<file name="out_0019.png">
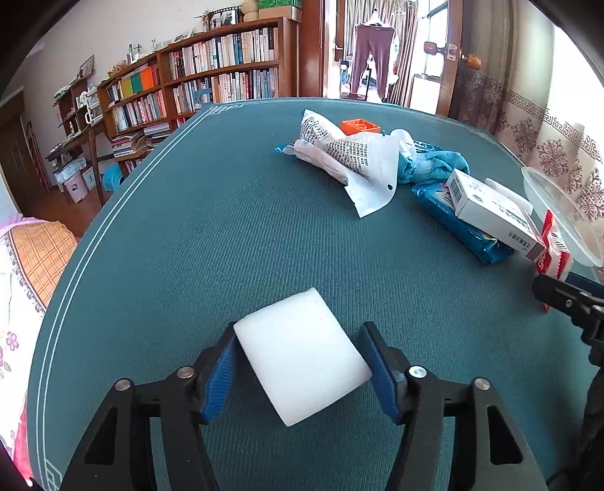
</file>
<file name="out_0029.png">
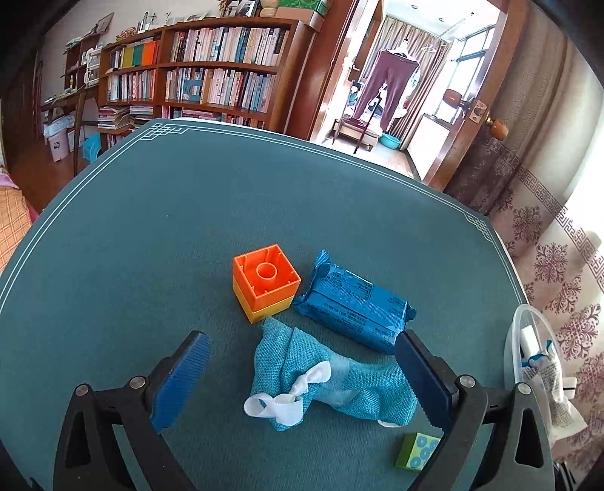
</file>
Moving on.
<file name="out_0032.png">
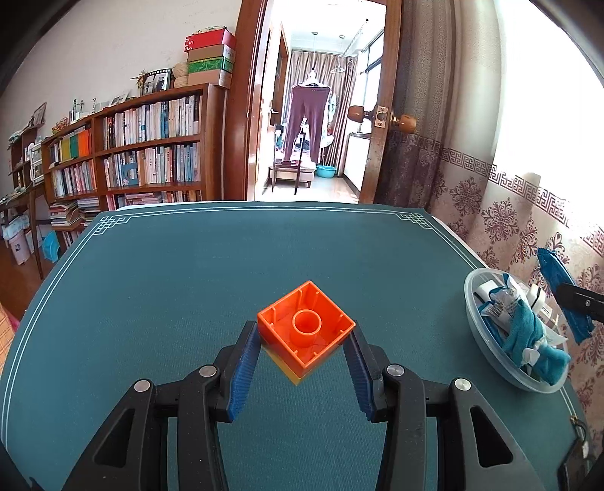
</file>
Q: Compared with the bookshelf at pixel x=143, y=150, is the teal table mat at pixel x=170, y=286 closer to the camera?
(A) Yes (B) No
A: A
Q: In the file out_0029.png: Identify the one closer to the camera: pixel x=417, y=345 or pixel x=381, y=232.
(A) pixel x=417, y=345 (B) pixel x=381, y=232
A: A
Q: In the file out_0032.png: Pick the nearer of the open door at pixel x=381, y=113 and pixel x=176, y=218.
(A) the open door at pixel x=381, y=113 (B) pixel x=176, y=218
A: B
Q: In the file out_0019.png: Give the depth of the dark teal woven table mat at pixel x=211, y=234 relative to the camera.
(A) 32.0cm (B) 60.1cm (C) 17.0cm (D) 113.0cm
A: C
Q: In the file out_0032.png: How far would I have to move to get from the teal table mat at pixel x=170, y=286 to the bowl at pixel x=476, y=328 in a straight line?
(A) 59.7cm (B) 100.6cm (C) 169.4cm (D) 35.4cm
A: D
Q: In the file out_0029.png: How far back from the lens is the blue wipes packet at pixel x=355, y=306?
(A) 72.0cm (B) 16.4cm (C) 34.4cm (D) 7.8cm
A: B
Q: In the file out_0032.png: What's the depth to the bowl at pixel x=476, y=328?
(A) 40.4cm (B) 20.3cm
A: B
